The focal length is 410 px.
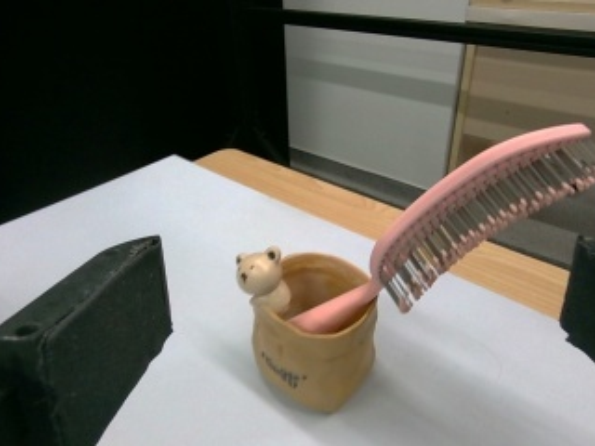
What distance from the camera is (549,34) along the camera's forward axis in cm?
80.1

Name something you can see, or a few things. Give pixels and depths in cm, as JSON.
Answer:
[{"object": "bear cup", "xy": [311, 342], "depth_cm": 22.2}, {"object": "pink brush", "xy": [484, 210], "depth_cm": 16.8}]

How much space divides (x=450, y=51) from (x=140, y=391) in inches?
51.67

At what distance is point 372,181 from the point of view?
5.498 feet

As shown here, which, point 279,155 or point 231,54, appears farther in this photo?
point 279,155

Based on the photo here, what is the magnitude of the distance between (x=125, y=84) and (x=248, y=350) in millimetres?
1264

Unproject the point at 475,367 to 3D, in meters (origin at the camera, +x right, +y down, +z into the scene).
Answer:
(0.128, 0.104, 0.281)

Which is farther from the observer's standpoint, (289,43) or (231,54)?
(289,43)

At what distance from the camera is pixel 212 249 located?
0.417 m

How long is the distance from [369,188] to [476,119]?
1.672 ft

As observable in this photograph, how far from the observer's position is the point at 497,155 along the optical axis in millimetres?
153

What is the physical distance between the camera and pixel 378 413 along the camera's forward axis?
0.259 metres

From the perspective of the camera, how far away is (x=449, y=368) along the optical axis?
28.2 centimetres

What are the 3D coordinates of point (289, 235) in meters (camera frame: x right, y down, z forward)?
(-0.008, 0.013, 0.431)

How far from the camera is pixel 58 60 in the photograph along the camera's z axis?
45.82 inches

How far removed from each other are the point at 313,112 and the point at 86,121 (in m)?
0.857

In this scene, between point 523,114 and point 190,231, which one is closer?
point 190,231

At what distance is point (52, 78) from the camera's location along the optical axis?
1.172m
